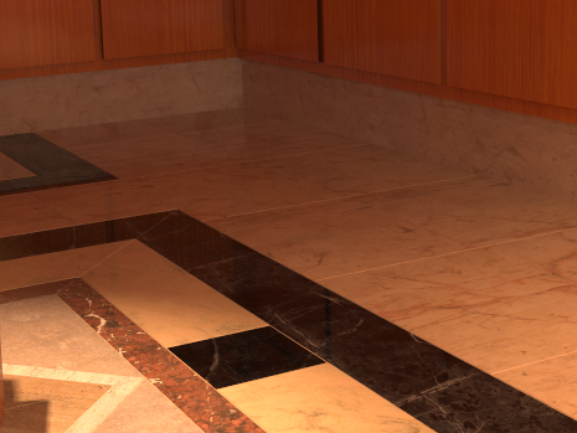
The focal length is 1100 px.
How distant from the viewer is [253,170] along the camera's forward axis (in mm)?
3882

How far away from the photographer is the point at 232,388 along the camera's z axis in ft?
6.87

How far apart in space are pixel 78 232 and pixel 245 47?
2052 mm

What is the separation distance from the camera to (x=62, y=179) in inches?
151

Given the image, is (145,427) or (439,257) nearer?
(145,427)

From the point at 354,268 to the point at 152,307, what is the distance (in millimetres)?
539

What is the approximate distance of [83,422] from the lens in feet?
6.46

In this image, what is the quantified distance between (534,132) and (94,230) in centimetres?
139

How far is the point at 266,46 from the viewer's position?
4.82 metres

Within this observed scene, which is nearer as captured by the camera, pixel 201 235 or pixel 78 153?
pixel 201 235

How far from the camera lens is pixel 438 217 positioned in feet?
10.5

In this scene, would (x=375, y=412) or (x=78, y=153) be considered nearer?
(x=375, y=412)

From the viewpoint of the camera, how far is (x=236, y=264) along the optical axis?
9.29 feet

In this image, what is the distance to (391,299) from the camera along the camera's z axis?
2550 mm

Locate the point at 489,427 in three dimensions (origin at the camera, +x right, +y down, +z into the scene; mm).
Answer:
(339, 354, 1922)

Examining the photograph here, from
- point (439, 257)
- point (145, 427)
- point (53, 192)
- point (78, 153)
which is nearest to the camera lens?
point (145, 427)

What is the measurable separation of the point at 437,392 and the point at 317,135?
98.2 inches

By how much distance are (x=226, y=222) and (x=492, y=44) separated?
1.03 metres

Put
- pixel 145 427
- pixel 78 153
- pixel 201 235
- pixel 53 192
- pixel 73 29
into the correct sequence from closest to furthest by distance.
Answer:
pixel 145 427 < pixel 201 235 < pixel 53 192 < pixel 78 153 < pixel 73 29

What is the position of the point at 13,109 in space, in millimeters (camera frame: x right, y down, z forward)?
(-1190, -459, 4681)

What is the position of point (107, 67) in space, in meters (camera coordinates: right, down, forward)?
(-0.81, -0.66, 4.82)

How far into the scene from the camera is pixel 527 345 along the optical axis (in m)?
2.27

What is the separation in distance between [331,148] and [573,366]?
7.09ft
